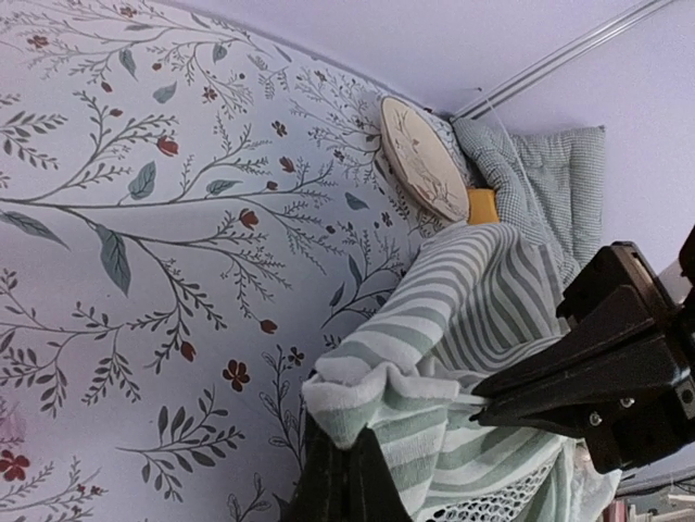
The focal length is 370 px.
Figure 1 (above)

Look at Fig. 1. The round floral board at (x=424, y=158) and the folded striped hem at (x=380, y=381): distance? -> Approx. 454 mm.
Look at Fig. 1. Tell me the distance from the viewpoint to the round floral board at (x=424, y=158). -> Approx. 504 mm.
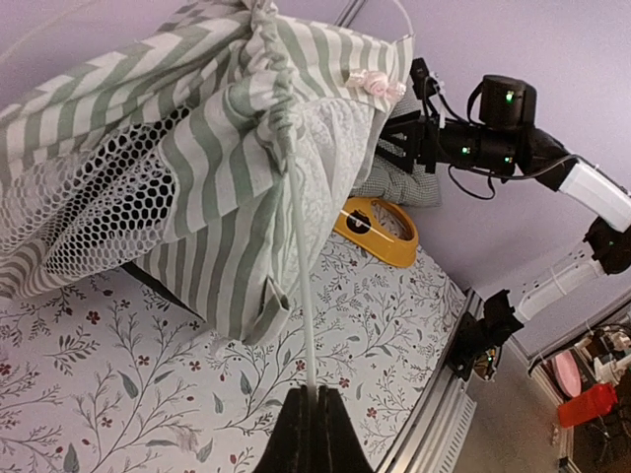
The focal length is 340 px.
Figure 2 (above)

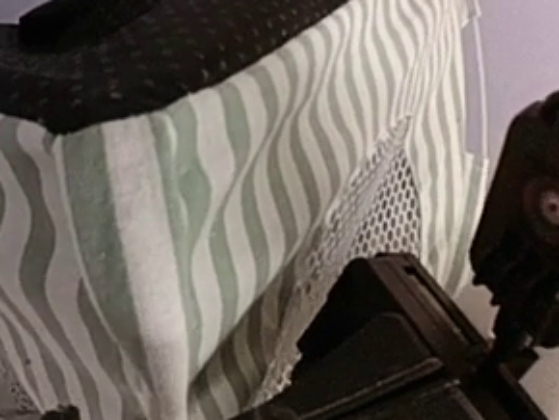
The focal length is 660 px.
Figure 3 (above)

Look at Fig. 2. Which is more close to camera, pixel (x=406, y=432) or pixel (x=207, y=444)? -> Pixel (x=207, y=444).
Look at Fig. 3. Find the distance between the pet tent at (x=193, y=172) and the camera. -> Approx. 136 mm.
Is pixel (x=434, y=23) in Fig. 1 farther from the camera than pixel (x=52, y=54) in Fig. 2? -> Yep.
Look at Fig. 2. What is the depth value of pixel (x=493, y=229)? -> Approx. 761 mm.
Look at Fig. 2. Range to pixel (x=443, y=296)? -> Approx. 739 mm.
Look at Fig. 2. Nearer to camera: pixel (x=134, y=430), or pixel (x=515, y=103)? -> Pixel (x=134, y=430).
